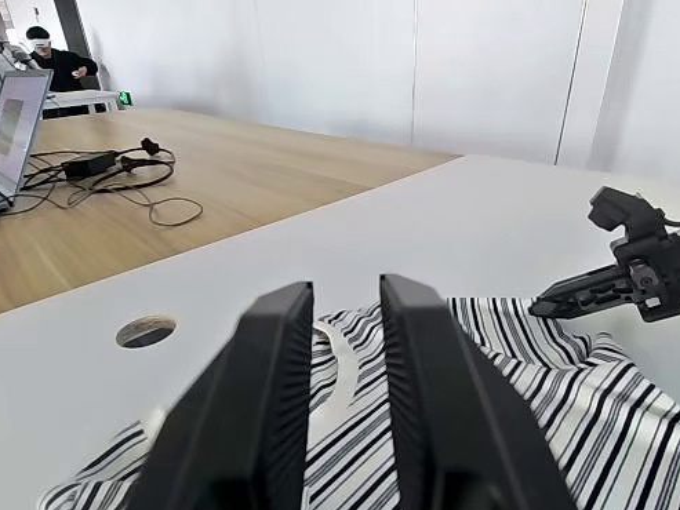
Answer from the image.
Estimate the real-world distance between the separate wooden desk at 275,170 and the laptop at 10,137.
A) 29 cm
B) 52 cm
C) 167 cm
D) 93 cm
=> B
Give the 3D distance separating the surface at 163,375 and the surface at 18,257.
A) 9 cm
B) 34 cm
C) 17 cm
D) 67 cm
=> B
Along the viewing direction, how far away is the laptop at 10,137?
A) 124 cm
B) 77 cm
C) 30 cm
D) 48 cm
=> B
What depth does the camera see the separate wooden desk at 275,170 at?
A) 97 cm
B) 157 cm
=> A
